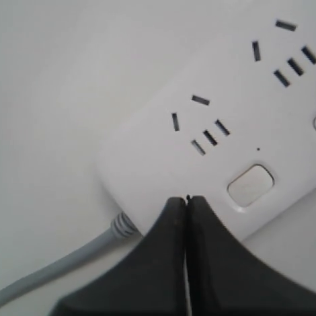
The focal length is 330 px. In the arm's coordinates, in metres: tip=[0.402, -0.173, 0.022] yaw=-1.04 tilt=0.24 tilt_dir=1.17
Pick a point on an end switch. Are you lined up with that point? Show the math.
End switch: at (251, 186)
Going straight down, the gripper lands at: (198, 199)
Offset right in the picture ~ 0.022 m
Offset up in the picture ~ 0.016 m
Picture right, in the arm's axes = (cos(yaw), sin(yaw)) = (cos(-1.04), sin(-1.04)) = (0.506, -0.862)
Picture up, in the arm's axes = (-sin(yaw), cos(yaw)) = (0.862, 0.506)
Move = offset right * picture right + offset up * picture up = 0.022 * (0.506, -0.862) + 0.016 * (0.862, 0.506) = (0.025, -0.011) m
New position = tip + move = (0.402, -0.173) + (0.025, -0.011) = (0.427, -0.184) m
Length of the move = sqrt(0.025**2 + (-0.011)**2) = 0.027 m
Lined up (within 0.02 m)? 0.027 >= 0.02, so no
